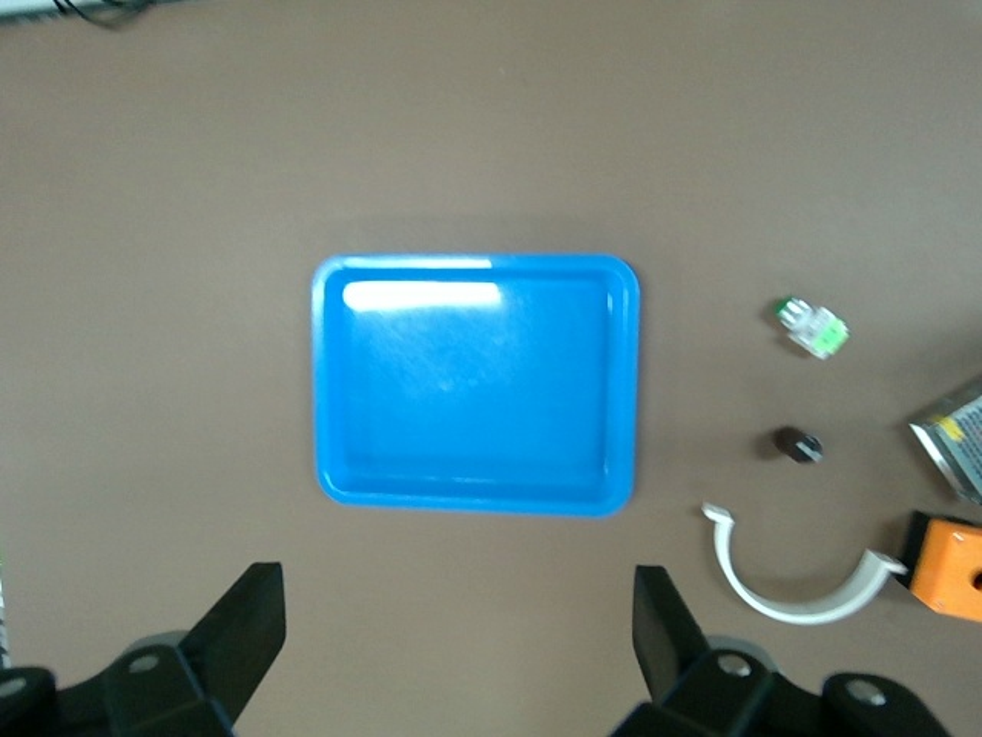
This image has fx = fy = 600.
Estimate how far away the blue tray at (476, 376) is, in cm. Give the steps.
Actual span ≈ 33.2 cm
Edge pixels: (313, 385), (635, 385)
Apparent span = 635 - 313 = 322 px
Depth = focal length · actual span / apparent span = 600 · 33.2 / 322 = 61.9 cm
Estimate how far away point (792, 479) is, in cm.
60.6
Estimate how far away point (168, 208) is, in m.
0.647
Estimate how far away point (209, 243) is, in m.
0.646
